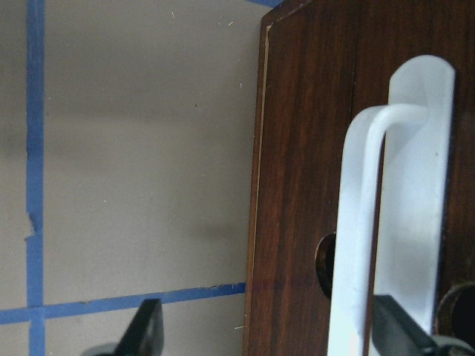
Up or down, and how much, to bring the fingers in line with the handle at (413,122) in the wrist camera picture?
Answer:
up: 8.3 cm
How far is the handle laterally from where the fingertips are?
Answer:
right: 5.8 cm
